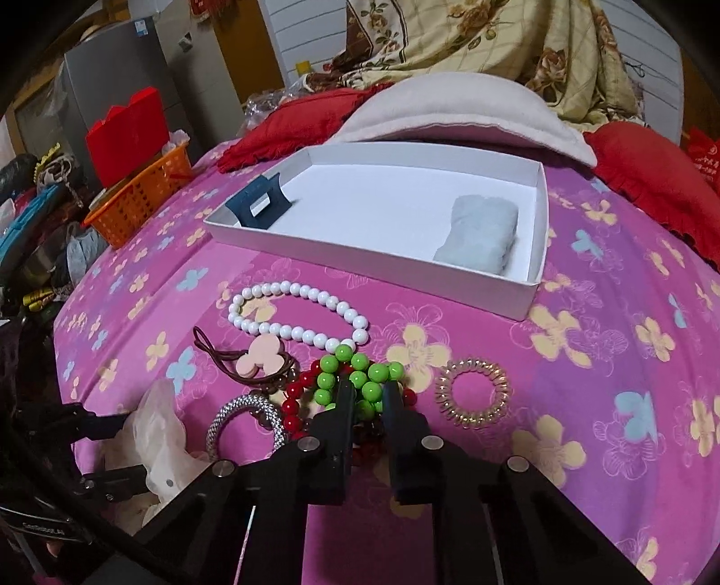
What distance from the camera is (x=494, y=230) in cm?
15.3

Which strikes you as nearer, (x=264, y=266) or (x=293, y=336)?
(x=293, y=336)

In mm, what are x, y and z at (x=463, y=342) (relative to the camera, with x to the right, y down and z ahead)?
(60, 13, 157)

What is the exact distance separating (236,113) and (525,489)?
1804mm

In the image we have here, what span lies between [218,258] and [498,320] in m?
0.279

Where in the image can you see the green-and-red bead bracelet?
(360,374)

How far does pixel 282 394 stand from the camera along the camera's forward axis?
0.159 meters

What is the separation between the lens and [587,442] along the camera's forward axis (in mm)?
101

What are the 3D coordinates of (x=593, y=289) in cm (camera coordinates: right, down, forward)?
(17.2, -2.3, 15.4)

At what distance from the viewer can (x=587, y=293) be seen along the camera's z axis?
154 millimetres

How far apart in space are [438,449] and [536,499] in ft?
0.113

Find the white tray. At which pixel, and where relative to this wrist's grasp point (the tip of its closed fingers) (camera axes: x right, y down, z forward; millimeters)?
[531,288], offset (91, -54, 2)

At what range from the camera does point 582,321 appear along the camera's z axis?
14.3 centimetres

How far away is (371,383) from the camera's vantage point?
125mm

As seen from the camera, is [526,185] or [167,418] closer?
[167,418]

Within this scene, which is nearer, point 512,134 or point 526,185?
point 526,185

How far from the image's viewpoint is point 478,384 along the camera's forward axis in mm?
139

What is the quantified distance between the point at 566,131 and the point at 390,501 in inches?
18.09

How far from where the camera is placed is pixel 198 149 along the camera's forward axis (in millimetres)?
1111
